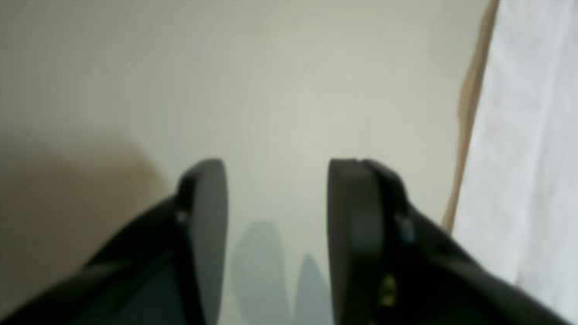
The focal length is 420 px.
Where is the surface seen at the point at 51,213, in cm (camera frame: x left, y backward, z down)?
(12.1, -21.0, 2.6)

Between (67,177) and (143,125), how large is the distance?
0.048 meters

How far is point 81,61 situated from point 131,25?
1.25 inches

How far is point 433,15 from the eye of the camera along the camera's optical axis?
0.202 metres

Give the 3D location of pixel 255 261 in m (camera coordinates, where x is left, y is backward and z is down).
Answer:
(0.016, -0.196, 0.048)

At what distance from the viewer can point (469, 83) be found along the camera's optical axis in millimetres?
192

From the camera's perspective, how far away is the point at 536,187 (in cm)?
17.6

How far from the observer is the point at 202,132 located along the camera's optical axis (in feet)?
0.687

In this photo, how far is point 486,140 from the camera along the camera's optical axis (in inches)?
7.20

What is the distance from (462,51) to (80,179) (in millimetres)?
194

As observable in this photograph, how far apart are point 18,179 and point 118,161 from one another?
0.055 m

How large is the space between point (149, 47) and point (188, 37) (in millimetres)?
21

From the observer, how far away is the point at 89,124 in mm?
216

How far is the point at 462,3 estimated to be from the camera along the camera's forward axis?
0.658 ft

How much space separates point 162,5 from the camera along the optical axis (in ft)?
0.740

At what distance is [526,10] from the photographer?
193 millimetres

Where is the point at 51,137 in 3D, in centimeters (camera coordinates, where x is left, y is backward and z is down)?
(12.2, -21.7, -1.3)

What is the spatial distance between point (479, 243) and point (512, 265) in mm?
16
